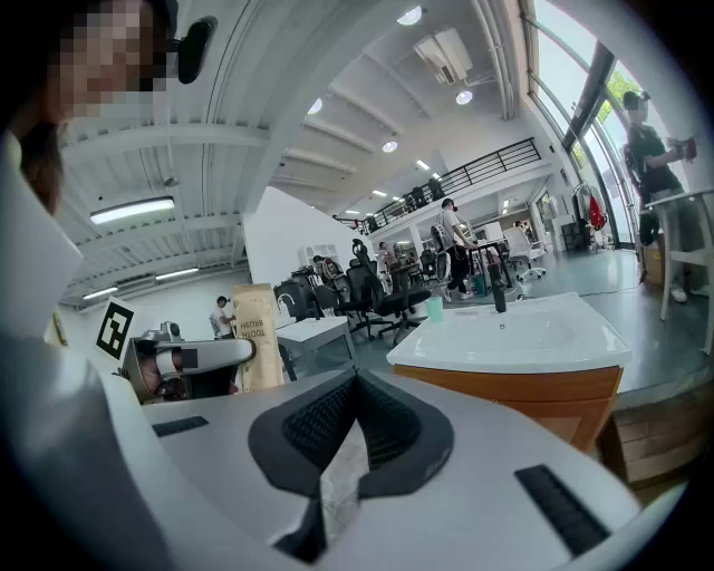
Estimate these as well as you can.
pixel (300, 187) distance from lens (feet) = 21
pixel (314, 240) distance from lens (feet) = 13
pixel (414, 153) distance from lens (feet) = 17
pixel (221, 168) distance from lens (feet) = 5
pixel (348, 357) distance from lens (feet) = 4
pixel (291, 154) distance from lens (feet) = 15
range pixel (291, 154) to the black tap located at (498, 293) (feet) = 22
